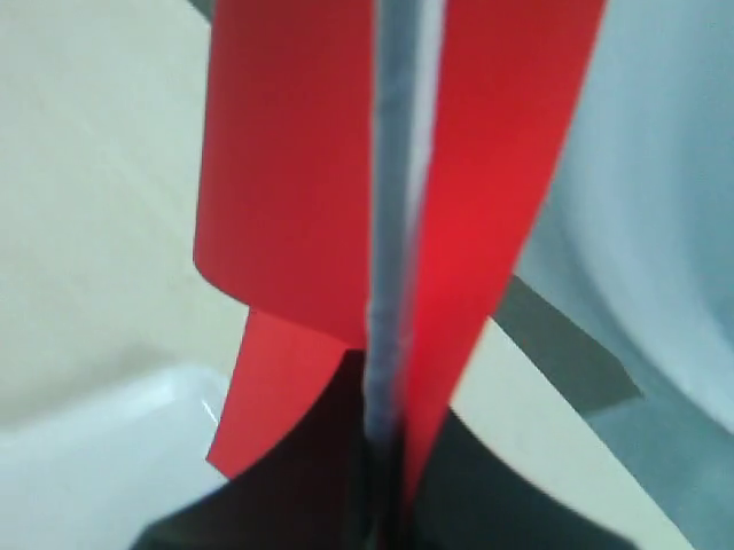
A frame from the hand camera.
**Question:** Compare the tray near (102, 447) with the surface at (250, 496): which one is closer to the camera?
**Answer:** the surface at (250, 496)

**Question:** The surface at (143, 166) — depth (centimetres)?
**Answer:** approximately 43.8 cm

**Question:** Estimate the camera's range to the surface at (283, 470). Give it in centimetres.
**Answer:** approximately 7.1 cm

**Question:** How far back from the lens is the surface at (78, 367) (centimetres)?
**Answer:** approximately 33.4 cm

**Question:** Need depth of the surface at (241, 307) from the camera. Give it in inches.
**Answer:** approximately 16.3 in

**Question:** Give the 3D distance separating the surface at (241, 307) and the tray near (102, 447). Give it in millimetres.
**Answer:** approximately 131 mm

